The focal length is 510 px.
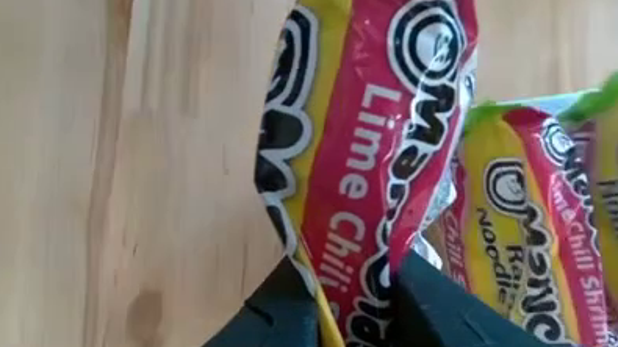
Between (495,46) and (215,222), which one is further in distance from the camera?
(495,46)

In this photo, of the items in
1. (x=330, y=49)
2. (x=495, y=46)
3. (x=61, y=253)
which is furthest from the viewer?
(x=495, y=46)

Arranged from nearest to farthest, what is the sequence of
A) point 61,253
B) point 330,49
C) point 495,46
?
point 330,49
point 61,253
point 495,46

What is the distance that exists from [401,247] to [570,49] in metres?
0.27

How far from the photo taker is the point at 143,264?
0.844 ft

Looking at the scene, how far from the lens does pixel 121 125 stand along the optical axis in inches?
10.38

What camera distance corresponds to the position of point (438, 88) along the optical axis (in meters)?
0.08

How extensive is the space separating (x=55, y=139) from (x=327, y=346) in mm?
230

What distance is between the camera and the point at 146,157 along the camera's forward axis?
263mm

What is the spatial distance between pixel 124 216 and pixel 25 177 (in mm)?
53

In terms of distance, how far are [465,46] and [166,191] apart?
207mm

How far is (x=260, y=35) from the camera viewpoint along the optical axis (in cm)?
27.9

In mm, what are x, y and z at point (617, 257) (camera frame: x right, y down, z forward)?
(105, 28, 173)

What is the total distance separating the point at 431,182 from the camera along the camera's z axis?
85 millimetres

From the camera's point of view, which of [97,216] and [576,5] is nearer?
[97,216]

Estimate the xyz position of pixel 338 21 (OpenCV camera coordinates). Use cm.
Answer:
(0.5, -2.4, 8.1)

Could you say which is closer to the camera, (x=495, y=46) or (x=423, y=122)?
(x=423, y=122)

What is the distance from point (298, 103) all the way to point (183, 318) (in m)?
0.20

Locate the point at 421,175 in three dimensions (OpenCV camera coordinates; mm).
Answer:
(18, 0, 84)

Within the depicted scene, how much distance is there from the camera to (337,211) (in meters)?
0.08

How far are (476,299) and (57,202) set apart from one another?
236 millimetres

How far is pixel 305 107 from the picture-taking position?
0.268ft

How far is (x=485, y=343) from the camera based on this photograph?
64 millimetres
